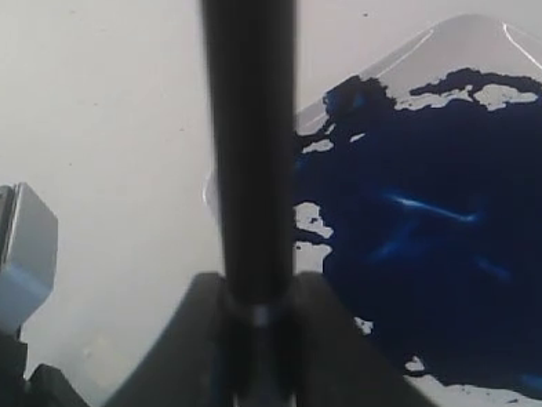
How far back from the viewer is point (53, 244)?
0.281 metres

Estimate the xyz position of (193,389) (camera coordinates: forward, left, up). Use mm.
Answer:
(83, 9, -22)

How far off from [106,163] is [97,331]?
134mm

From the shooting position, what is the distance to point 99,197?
1.527 ft

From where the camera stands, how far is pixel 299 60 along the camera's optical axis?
0.508m

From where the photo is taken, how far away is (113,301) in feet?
1.348

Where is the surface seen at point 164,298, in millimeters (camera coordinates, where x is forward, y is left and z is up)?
(405, 63, -56)

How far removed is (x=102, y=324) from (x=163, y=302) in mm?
37

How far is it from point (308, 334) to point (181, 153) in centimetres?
38.8

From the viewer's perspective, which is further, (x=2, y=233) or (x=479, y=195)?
(x=479, y=195)

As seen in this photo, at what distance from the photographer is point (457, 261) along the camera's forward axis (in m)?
0.375

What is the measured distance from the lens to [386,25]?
511 millimetres

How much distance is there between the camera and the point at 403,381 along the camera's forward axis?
0.084 meters

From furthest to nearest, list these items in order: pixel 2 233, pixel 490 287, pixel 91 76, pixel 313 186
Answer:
pixel 91 76
pixel 313 186
pixel 490 287
pixel 2 233

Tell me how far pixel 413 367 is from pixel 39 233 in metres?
0.190

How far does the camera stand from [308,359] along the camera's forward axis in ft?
0.301

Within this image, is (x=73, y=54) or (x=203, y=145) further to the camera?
(x=73, y=54)

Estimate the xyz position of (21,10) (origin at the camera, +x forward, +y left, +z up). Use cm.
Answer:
(64.0, 24.2, 18.7)

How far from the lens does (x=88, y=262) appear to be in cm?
43.3

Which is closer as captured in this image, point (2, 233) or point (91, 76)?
point (2, 233)

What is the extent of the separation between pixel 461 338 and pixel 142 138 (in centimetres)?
26.2

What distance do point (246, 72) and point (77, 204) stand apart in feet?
1.356

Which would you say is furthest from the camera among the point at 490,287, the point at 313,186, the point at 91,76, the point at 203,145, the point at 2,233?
the point at 91,76
